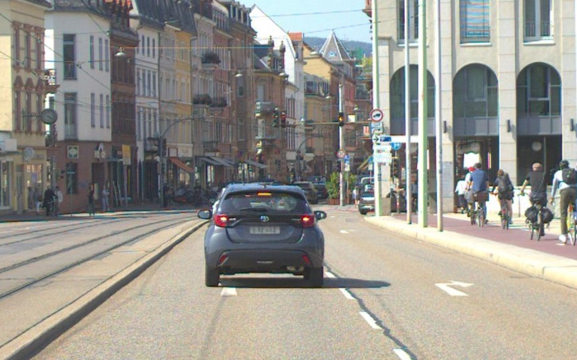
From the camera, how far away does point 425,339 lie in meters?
20.7

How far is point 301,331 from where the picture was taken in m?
22.2

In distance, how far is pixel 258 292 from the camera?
29659mm

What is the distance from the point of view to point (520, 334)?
21.9 meters

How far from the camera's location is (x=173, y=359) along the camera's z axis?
731 inches

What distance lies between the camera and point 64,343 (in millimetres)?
20224

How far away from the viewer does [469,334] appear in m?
21.8

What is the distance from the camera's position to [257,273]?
32.0m

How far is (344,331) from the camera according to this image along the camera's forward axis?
72.6ft
